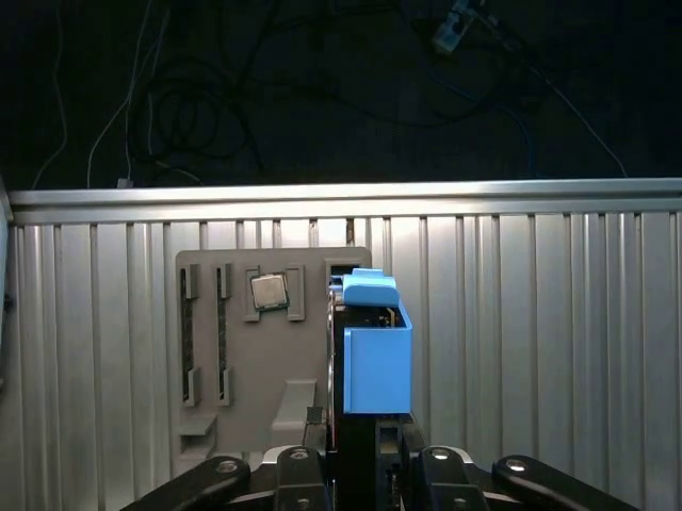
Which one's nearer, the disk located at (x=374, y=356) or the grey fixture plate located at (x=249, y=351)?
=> disk
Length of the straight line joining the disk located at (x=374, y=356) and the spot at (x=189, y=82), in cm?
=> 136.2
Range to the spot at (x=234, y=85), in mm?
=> 1265
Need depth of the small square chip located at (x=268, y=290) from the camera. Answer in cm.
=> 43.6
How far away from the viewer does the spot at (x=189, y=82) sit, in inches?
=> 49.8
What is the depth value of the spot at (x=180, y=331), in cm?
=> 41.9
